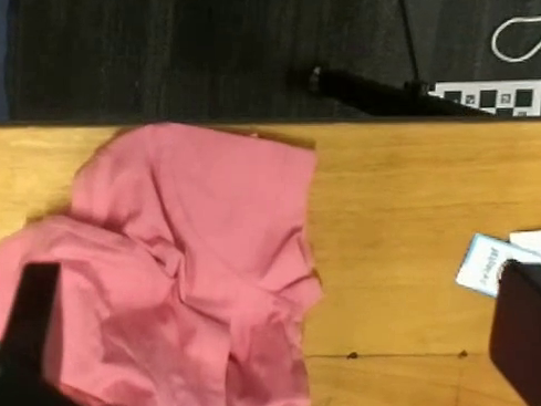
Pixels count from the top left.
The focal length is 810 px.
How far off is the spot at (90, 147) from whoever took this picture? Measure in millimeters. About 450mm from the camera.
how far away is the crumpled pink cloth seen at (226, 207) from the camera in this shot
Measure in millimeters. Estimated at 462mm.
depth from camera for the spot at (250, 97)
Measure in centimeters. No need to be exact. The spot at (250, 97) sits about 140cm away.
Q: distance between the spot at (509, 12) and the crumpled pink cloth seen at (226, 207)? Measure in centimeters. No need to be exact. I'd say 112cm.
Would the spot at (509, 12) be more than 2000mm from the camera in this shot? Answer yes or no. no
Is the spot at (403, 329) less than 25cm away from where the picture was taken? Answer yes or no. no
